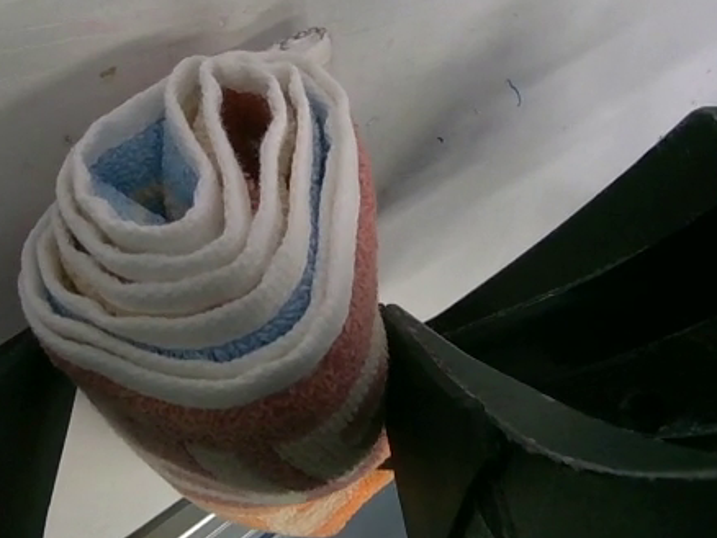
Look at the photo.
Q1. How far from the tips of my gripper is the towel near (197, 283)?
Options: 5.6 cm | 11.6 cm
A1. 5.6 cm

